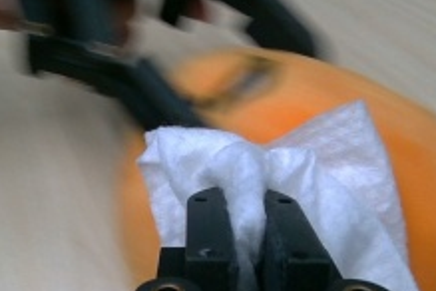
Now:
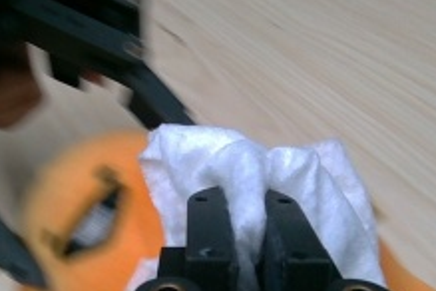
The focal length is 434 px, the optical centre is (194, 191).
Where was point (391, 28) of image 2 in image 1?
out of view
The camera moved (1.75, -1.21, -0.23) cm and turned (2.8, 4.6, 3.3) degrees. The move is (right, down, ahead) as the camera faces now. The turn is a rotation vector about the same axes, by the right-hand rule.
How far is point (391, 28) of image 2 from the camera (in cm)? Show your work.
Match in image 1: out of view, so can't triangulate
Depth ≈ 35.6 cm
